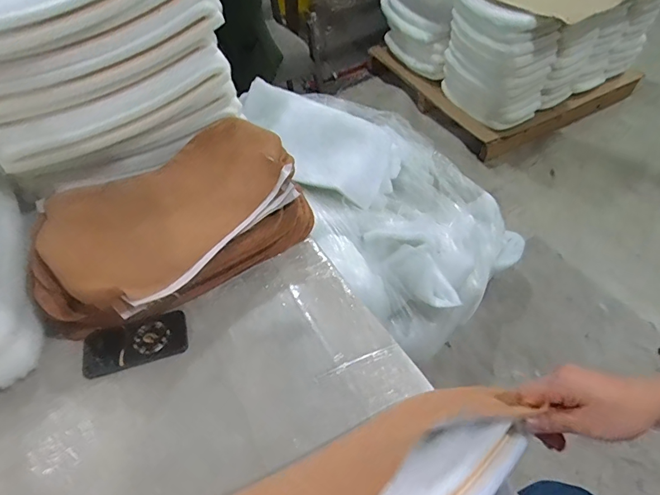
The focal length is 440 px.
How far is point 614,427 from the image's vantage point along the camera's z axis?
1.425ft

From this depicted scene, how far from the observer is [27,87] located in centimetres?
73.2

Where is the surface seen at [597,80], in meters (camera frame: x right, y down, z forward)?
(1.133, -0.709, 1.867)

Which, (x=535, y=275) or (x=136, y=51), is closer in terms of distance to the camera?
(x=136, y=51)

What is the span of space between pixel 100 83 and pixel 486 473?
0.853 meters

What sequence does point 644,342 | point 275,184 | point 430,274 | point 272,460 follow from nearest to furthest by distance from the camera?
point 272,460 < point 275,184 < point 430,274 < point 644,342

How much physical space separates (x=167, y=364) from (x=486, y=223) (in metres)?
1.137

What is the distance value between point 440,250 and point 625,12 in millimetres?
1107

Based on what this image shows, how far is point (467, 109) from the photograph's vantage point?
197.9 cm

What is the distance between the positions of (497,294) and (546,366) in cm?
28.0

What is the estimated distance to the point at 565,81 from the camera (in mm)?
1834

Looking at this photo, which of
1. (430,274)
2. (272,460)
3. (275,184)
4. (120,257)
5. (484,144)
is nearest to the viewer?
(272,460)

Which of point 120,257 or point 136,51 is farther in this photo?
point 136,51

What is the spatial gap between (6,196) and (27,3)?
0.379 meters

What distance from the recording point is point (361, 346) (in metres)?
0.730

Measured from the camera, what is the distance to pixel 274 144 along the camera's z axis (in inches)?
32.37

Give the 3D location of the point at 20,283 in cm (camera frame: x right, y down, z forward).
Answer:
(-52.2, 6.1, 74.3)

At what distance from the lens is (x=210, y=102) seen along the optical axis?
0.929 meters

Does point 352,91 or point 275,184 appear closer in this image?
point 275,184

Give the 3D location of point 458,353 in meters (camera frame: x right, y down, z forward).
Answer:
(0.407, 0.335, 1.392)

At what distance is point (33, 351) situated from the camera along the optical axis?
70.8cm

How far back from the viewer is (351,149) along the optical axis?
1.370 meters

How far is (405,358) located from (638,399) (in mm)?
327
